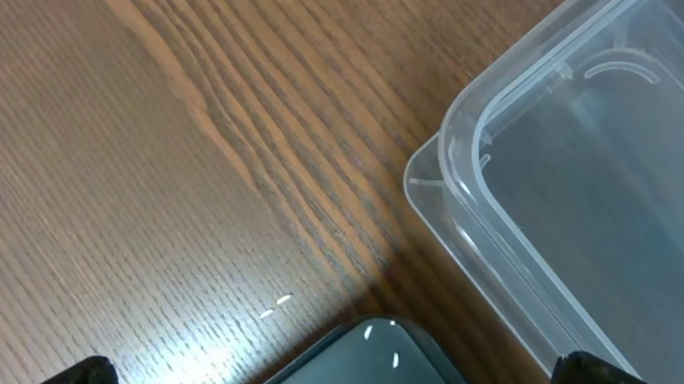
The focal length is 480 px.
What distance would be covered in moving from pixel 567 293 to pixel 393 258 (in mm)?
79

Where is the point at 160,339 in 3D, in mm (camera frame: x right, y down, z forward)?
(-87, 70, 222)

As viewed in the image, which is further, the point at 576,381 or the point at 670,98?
the point at 670,98

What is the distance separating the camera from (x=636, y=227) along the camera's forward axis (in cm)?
21.3

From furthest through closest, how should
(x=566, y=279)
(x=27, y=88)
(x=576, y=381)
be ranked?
1. (x=27, y=88)
2. (x=566, y=279)
3. (x=576, y=381)

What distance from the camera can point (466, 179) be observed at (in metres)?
0.217

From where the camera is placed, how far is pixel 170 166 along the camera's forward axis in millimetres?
229

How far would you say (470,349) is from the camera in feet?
0.700

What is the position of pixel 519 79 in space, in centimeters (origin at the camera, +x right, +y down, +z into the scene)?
(8.1, -5.1, 22.0)

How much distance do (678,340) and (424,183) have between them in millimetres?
131

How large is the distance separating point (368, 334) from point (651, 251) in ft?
0.432

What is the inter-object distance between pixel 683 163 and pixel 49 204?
299 millimetres

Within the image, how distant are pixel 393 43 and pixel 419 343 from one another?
14.0cm

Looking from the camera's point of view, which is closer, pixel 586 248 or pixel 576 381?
pixel 576 381

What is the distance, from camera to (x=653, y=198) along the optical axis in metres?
0.214

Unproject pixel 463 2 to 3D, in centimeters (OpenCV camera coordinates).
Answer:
(5.7, -8.9, 22.9)

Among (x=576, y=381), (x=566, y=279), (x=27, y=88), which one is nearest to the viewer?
(x=576, y=381)

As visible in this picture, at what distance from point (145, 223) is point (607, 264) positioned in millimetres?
215

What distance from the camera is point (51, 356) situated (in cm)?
22.4

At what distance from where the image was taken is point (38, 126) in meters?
0.235

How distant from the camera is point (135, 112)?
233mm

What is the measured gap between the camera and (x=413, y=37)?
22.8 cm

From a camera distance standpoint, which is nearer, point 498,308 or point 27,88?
point 498,308
